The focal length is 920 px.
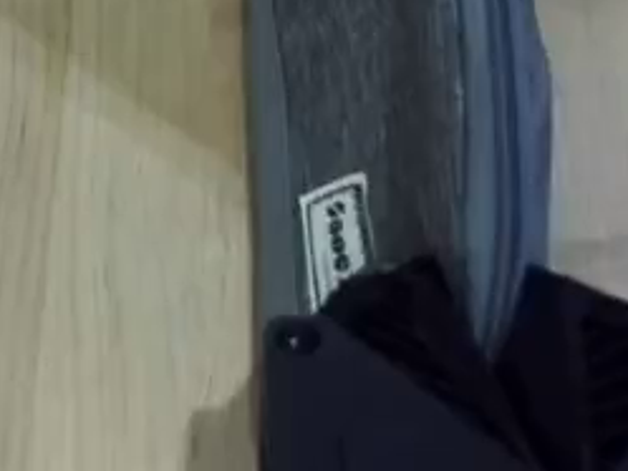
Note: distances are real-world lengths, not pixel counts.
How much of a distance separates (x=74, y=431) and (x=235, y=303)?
0.186 ft

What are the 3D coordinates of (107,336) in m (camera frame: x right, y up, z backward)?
(-0.058, -0.028, -0.253)

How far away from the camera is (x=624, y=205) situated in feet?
0.97

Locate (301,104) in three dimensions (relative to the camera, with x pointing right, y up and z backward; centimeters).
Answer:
(-0.3, 3.4, -23.5)

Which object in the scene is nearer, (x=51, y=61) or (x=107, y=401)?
(x=107, y=401)

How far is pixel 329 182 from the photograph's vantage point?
0.22 metres

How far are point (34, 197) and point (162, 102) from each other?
1.98 inches

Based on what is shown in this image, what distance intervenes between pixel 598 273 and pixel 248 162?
111 mm

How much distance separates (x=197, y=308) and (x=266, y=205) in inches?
1.42

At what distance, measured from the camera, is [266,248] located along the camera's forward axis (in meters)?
0.26

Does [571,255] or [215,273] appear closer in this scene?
[215,273]

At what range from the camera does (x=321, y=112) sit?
228 mm

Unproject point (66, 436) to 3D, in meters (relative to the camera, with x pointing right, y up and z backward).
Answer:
(-0.066, -0.054, -0.241)

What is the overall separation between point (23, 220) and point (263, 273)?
7.2 cm

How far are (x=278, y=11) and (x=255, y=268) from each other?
7.4 cm

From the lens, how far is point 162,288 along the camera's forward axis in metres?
0.26

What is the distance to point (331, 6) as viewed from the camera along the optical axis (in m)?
0.23

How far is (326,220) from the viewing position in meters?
0.22

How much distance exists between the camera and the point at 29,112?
27.4cm

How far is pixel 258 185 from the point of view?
0.26m
